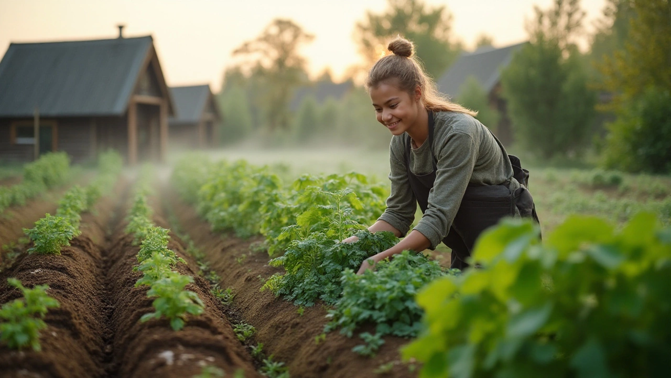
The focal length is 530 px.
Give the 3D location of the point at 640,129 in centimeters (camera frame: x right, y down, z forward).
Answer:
(894, -173, 1561)

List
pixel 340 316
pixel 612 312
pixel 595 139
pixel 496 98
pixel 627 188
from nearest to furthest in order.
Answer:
pixel 612 312 < pixel 340 316 < pixel 627 188 < pixel 595 139 < pixel 496 98

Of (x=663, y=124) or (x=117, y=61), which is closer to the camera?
(x=663, y=124)

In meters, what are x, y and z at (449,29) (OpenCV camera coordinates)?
(10.98, -15.37, 51.25)

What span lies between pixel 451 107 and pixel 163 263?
246cm

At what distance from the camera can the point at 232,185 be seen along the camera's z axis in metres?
8.27

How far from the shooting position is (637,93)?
18.2 metres

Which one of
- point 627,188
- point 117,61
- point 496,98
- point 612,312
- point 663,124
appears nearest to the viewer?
point 612,312

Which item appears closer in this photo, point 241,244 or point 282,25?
point 241,244

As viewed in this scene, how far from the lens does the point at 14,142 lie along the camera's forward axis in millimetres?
23219

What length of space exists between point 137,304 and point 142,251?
60cm

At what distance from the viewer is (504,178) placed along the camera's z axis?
157 inches

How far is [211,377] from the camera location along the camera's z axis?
8.95ft

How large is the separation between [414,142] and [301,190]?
2160 millimetres

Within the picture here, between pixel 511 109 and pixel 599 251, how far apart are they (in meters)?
23.6

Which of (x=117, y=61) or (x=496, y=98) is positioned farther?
(x=496, y=98)

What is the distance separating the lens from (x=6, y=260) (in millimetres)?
6691

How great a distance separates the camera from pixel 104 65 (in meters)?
24.5

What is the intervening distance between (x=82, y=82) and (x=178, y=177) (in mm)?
11749

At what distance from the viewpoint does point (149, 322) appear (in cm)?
361

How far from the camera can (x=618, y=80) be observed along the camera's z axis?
1897 centimetres

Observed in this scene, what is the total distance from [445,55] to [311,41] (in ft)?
46.1

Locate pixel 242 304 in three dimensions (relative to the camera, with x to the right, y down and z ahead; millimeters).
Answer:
(-866, 1076, 4980)
